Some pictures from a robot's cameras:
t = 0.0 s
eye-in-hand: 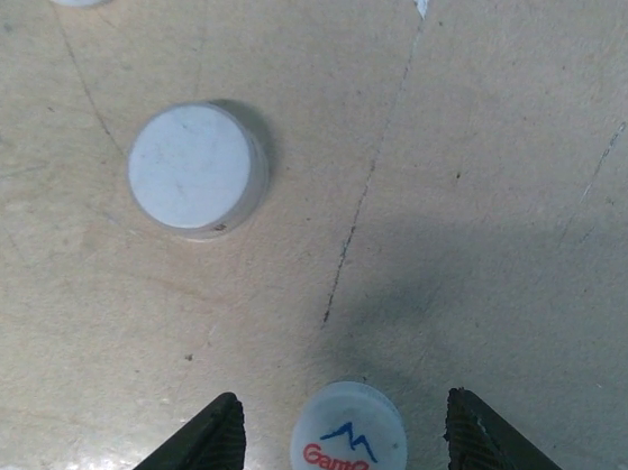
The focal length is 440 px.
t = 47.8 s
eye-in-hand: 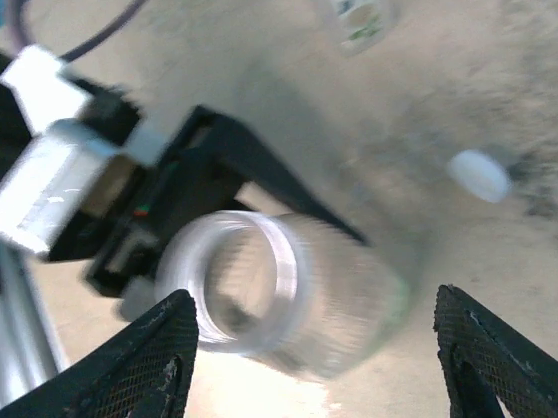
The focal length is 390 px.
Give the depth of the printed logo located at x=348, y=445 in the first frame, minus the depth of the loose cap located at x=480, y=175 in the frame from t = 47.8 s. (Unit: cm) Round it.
-17cm
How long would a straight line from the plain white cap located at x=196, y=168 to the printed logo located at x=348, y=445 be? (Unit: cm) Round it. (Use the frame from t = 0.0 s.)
9cm
